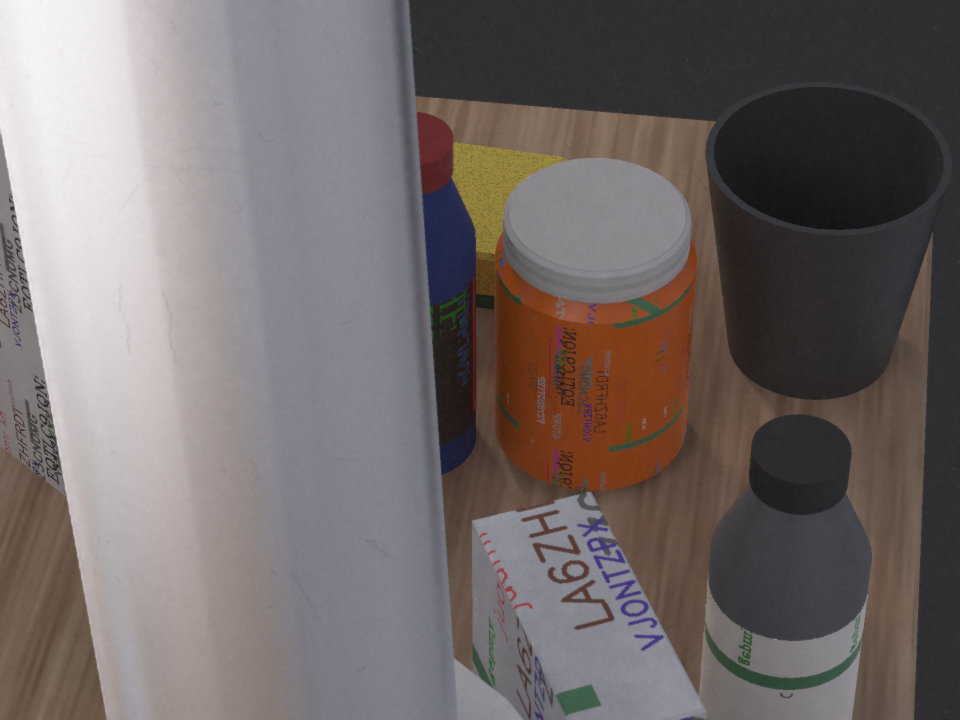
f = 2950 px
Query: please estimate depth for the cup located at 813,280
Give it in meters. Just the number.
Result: 1.054
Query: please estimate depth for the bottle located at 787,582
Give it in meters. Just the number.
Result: 0.890
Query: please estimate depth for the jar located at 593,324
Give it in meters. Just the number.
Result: 1.009
